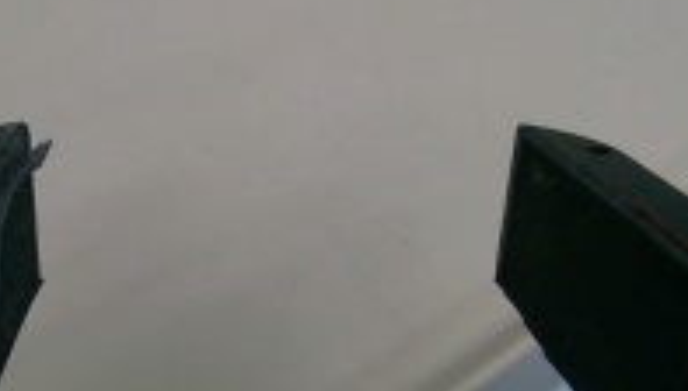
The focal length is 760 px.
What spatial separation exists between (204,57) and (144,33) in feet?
0.056

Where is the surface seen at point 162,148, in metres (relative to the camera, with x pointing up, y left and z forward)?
(0.011, 0.042, 0.173)

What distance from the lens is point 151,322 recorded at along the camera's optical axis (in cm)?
15.2

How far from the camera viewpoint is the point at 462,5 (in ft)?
0.697

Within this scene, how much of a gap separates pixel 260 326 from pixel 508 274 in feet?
0.211

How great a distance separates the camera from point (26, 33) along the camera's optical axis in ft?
0.594

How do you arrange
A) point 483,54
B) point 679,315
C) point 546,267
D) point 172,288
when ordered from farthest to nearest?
point 483,54 → point 172,288 → point 546,267 → point 679,315

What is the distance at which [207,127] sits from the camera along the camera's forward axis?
0.178 metres

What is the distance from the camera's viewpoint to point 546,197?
0.322 feet

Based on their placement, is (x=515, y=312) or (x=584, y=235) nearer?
(x=584, y=235)

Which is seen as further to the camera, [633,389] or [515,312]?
[515,312]

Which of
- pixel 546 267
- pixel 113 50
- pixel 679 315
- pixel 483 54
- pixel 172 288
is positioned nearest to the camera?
pixel 679 315

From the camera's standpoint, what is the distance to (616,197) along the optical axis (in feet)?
0.289

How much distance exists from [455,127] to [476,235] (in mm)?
29

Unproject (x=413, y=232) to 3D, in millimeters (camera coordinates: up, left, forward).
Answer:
(-8, -14, 175)

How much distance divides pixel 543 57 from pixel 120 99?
0.110 meters

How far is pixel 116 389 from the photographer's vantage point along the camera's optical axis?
0.144 metres

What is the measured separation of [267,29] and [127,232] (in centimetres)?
6.8

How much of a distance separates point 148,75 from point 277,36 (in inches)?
1.40

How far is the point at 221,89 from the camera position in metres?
0.184

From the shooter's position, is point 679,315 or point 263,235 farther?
point 263,235

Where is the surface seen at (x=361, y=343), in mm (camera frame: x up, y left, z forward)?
(-30, -3, 160)

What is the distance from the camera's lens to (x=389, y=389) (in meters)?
0.156
